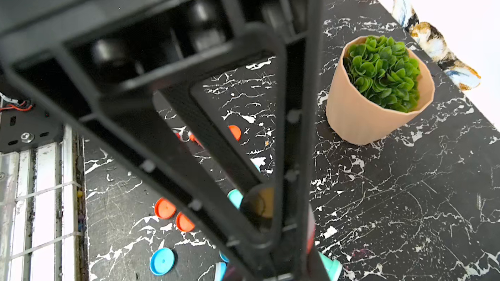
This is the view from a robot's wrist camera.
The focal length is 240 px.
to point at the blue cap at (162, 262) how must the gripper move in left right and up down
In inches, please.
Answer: left 5.5 inches, down 7.5 inches
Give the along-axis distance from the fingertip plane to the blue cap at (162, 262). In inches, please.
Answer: 4.5 inches
